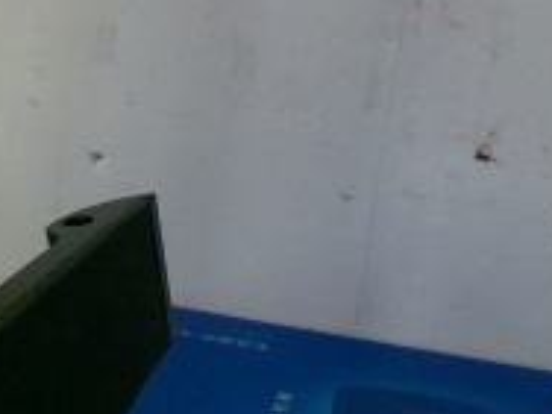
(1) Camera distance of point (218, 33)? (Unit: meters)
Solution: 0.258m
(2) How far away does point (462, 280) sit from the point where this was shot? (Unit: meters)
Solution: 0.256m
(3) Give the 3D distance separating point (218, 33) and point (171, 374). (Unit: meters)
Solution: 0.128m
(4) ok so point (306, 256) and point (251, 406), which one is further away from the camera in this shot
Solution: point (306, 256)
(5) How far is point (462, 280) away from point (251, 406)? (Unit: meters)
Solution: 0.103m
